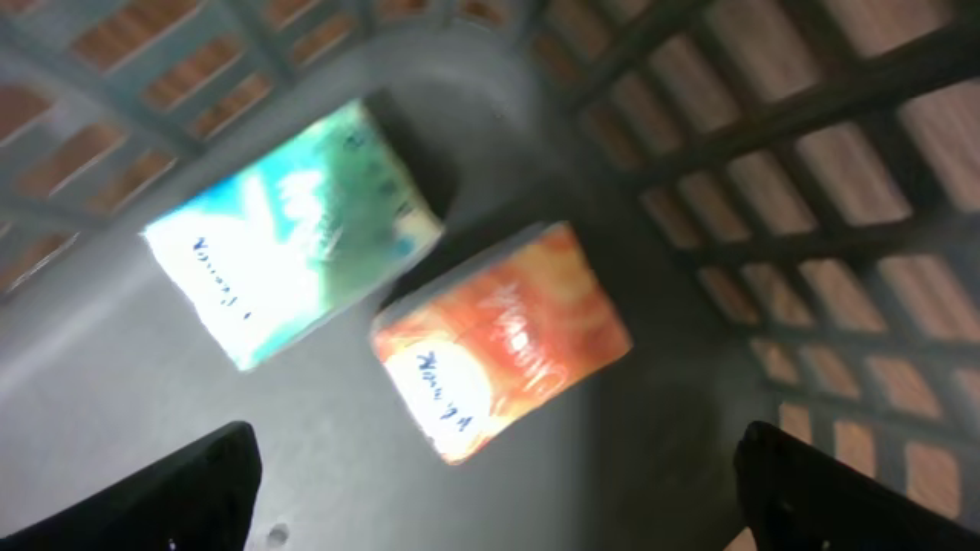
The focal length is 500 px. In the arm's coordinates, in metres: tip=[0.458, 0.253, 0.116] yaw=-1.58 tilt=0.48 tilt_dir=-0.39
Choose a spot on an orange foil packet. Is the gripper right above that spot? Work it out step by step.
Orange foil packet: at (509, 329)
Going straight down, the gripper lands at: (452, 380)
Gap right in the picture ≈ 0.018 m
Gap up in the picture ≈ 0.016 m
Picture right, in the arm's axes = (cos(yaw), sin(yaw)) = (cos(-1.58), sin(-1.58)) = (-0.009, -1.000)
Picture up, in the arm's axes = (-sin(yaw), cos(yaw)) = (1.000, -0.009)
Move = gap right × picture right + gap up × picture up = 0.018 × (-0.009, -1.000) + 0.016 × (1.000, -0.009) = (0.016, -0.018) m
Target = tip + move = (0.458, 0.253) + (0.016, -0.018) = (0.474, 0.235) m
Length of the move = √(0.016² + (-0.018)²) = 0.024 m
Lined up (within 0.02 m)? 0.024 ≥ 0.02, so no
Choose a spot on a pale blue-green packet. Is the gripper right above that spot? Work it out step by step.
Pale blue-green packet: at (280, 245)
Going straight down, the gripper lands at: (452, 380)
Gap right in the picture ≈ -0.050 m
Gap up in the picture ≈ 0.042 m
Picture right, in the arm's axes = (cos(yaw), sin(yaw)) = (cos(-1.58), sin(-1.58)) = (-0.009, -1.000)
Picture up, in the arm's axes = (-sin(yaw), cos(yaw)) = (1.000, -0.009)
Move = gap right × picture right + gap up × picture up = -0.050 × (-0.009, -1.000) + 0.042 × (1.000, -0.009) = (0.042, 0.050) m
Target = tip + move = (0.458, 0.253) + (0.042, 0.050) = (0.500, 0.303) m
Length of the move = √(0.042² + 0.050²) = 0.065 m
Lined up (within 0.02 m)? 0.065 ≥ 0.02, so no
